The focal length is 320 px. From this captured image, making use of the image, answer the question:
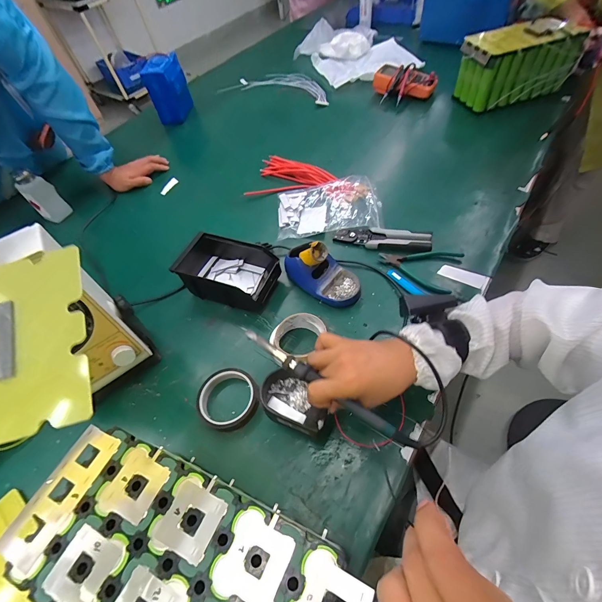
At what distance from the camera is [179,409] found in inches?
19.57

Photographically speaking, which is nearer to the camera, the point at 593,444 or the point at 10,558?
the point at 593,444

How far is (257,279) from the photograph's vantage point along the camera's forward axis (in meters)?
0.607

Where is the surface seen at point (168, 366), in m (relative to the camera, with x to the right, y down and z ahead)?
(-0.224, 0.113, 0.543)

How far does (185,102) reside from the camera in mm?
992

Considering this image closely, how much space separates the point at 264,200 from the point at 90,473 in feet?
1.960

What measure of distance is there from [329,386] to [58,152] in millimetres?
1032

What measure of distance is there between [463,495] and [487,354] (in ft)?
0.822

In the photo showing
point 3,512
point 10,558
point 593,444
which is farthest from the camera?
point 3,512

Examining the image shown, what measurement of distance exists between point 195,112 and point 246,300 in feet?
2.648

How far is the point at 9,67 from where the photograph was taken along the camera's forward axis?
0.647 metres

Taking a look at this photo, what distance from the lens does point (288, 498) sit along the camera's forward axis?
0.402 metres

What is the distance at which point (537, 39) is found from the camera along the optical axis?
0.845 meters

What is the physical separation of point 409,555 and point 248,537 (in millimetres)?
150

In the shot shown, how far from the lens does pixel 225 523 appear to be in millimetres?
278

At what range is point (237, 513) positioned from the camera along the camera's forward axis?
0.922 feet

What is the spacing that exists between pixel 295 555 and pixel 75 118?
2.967 feet

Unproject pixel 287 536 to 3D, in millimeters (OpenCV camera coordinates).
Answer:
(-11, 202, 264)

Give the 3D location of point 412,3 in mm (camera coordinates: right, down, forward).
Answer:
(395, -1043, 1133)

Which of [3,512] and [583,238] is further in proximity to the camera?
[583,238]

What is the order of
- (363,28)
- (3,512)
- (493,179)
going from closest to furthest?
(3,512) → (493,179) → (363,28)

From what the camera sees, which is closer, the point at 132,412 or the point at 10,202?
the point at 132,412

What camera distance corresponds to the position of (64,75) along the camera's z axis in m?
0.708
